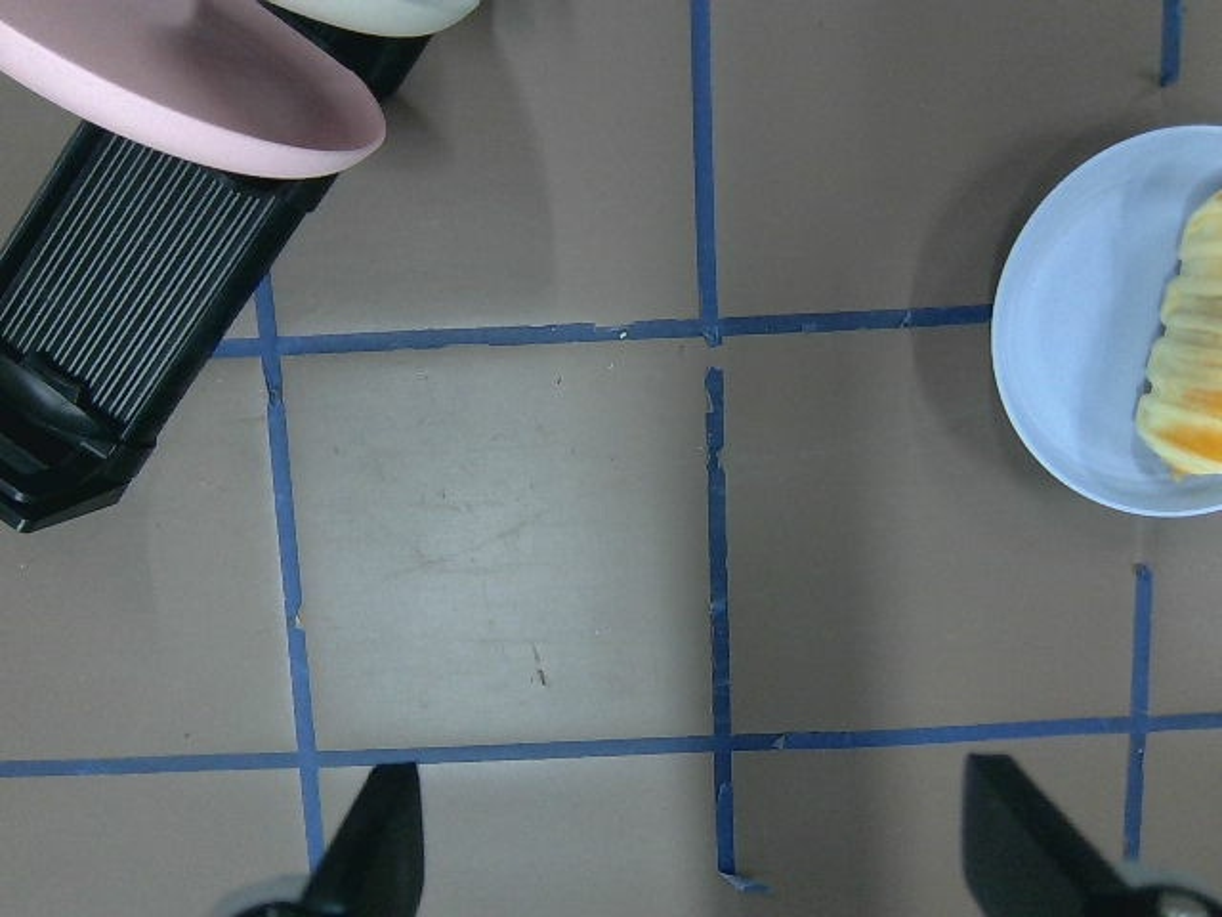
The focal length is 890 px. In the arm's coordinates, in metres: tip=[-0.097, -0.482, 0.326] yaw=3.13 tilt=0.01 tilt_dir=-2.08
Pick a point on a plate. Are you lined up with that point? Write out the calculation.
Plate: at (1093, 262)
Going straight down, the gripper lands at: (639, 504)
Error right in the image ≈ 0.246 m
Error up in the image ≈ 0.127 m
Image right, in the arm's axes = (cos(yaw), sin(yaw)) = (cos(3.13), sin(3.13)) = (-1.000, 0.012)
Image up, in the arm's axes = (-sin(yaw), cos(yaw)) = (-0.012, -1.000)
Move = error right × image right + error up × image up = 0.246 × (-1.000, 0.012) + 0.127 × (-0.012, -1.000) = (-0.248, -0.124) m
Target = tip + move = (-0.097, -0.482) + (-0.248, -0.124) = (-0.345, -0.606) m
Length of the move = √((-0.248)² + (-0.124)²) = 0.277 m
Lined up (within 0.02 m)? 0.277 ≥ 0.02, so no
